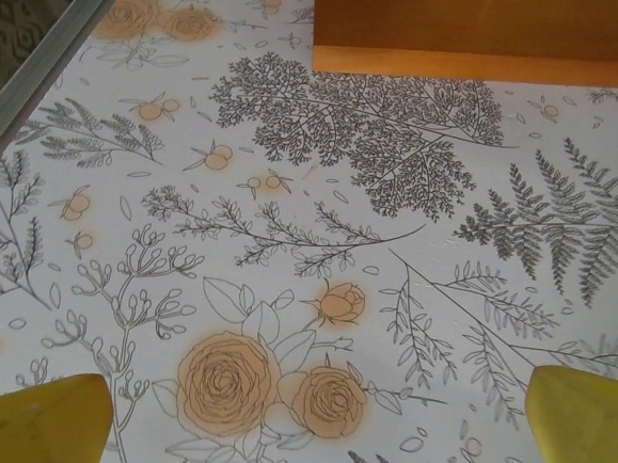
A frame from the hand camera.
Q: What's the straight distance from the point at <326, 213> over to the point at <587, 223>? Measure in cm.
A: 12.5 cm
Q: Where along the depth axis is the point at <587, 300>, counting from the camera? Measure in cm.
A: 18.0 cm
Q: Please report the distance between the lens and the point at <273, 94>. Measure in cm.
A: 22.5 cm
